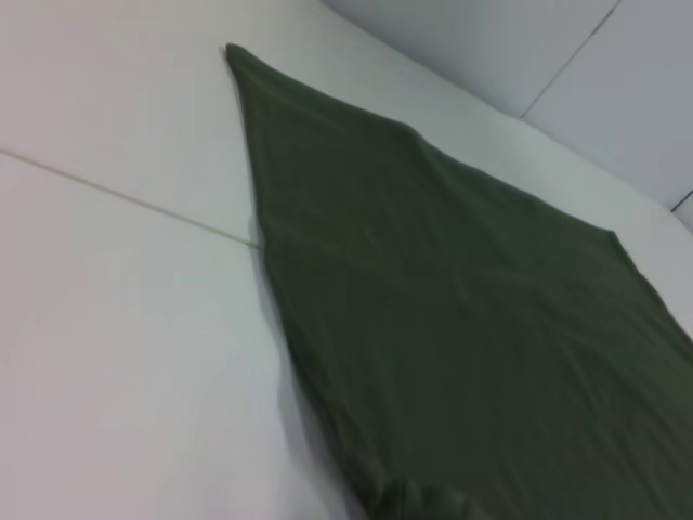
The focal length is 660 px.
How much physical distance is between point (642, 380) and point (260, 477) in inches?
14.84

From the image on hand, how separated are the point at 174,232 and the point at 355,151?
0.780 ft

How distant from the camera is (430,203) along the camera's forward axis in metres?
0.55

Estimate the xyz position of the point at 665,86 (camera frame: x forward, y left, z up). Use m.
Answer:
(0.981, -0.480, 0.263)

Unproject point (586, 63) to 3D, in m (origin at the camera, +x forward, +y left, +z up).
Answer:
(0.943, -0.350, 0.285)

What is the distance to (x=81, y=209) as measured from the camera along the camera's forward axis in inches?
11.89

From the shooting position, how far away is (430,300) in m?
0.42

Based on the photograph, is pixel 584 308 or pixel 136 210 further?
pixel 584 308

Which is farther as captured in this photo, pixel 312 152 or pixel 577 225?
pixel 577 225

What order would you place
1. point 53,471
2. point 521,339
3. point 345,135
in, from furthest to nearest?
point 345,135
point 521,339
point 53,471

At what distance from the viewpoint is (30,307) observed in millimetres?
247

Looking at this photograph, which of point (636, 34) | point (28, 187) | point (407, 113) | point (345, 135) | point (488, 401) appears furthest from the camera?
point (636, 34)

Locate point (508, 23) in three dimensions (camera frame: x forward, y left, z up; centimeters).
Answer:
(89.2, -22.7, 32.3)

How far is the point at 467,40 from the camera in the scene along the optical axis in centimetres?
89.9

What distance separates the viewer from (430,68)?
0.91 m

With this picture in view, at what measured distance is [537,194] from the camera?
749 millimetres

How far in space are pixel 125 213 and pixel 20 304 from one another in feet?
0.28

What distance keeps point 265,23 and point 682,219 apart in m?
0.81

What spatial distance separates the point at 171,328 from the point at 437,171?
0.38m

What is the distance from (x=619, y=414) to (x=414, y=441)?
211 millimetres

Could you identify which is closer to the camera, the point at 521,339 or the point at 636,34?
the point at 521,339

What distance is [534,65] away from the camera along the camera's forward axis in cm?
93.5

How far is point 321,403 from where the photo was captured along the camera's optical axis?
0.30 meters
